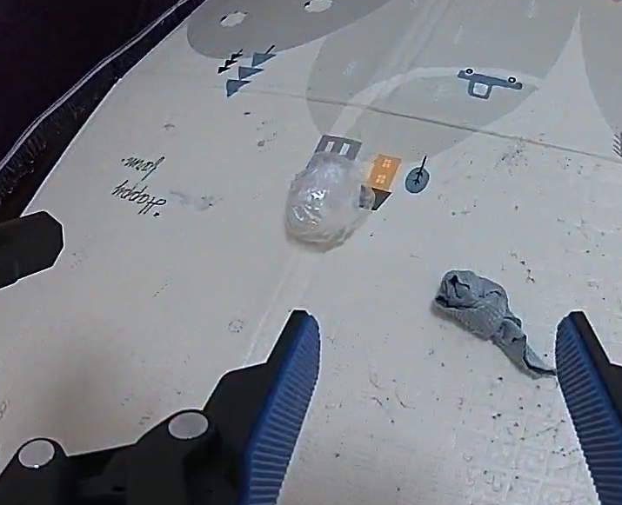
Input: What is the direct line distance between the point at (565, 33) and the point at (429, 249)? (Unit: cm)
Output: Close to 36.0 cm.
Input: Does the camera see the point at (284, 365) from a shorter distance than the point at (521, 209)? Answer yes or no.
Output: yes
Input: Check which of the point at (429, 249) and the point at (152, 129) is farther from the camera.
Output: My answer is the point at (152, 129).
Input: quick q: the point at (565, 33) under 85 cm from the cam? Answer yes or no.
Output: yes
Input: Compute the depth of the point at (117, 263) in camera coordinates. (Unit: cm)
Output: Estimated at 53.0 cm.
